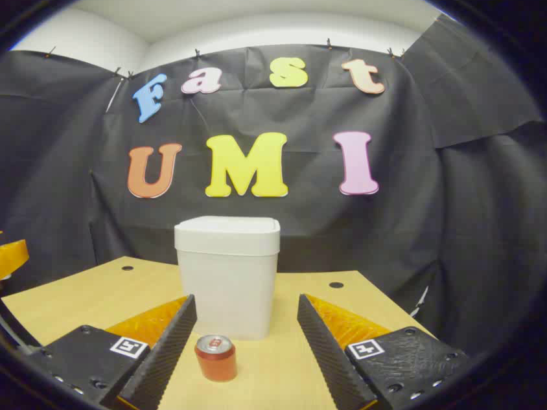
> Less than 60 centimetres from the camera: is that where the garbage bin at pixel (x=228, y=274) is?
Yes.
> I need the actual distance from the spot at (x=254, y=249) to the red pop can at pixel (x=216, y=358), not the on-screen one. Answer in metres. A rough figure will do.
About 0.22 metres.
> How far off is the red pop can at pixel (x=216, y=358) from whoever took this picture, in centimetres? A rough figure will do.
I'd estimate 20 centimetres.
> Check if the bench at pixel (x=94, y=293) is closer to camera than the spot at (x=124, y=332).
No.
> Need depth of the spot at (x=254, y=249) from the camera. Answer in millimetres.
Looks like 341 millimetres.
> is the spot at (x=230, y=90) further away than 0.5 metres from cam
Yes.
